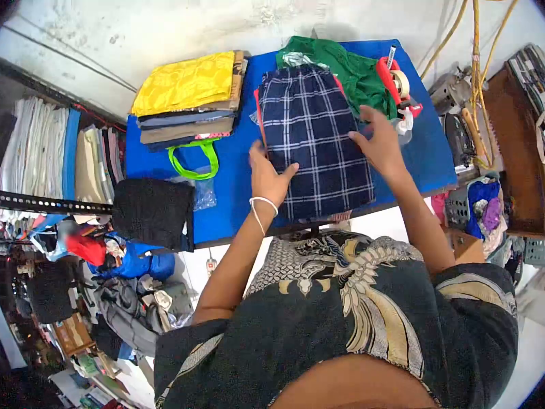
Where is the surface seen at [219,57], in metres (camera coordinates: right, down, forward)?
(-0.149, -0.402, 0.459)

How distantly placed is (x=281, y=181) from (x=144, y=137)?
20.35 inches

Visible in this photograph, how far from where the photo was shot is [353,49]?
0.52m

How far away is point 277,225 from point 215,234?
214mm

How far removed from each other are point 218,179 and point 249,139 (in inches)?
5.80

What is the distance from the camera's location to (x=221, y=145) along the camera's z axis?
596 millimetres

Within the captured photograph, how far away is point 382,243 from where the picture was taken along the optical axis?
0.930ft

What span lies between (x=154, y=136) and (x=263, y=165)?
0.44 m

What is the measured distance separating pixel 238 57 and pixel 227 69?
8.2cm

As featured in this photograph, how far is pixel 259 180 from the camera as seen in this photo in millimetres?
350

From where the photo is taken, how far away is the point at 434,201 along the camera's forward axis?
1.09 metres

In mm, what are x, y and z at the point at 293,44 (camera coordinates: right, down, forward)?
(66, -520, 535)

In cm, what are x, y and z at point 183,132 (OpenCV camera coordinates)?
(-26.5, -21.0, 55.4)

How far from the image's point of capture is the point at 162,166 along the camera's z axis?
1.975 feet

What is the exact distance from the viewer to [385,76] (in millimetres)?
451

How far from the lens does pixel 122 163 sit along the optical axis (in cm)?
70.1

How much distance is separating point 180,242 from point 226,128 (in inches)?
14.46

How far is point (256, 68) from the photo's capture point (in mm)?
582
